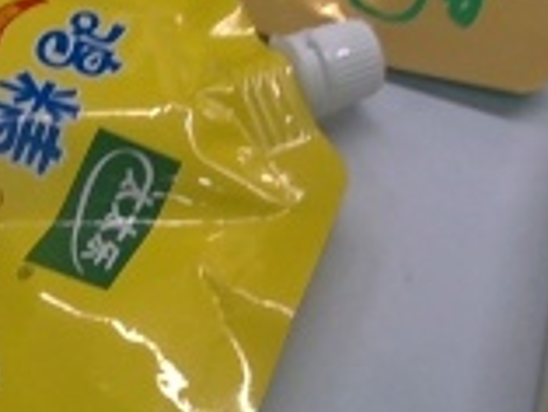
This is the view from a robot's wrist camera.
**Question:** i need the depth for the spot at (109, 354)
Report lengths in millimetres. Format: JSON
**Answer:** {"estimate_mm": 140}

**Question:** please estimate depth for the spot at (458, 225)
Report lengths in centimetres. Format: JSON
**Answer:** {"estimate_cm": 17.4}

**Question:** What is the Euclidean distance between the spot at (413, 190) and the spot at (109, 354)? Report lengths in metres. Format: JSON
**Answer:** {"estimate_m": 0.081}

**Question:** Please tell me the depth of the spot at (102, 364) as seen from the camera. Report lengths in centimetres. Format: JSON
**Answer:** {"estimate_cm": 13.9}

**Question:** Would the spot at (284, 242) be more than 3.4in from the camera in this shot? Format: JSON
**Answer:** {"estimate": true}

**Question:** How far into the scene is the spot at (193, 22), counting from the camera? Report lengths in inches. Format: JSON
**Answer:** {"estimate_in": 7.3}

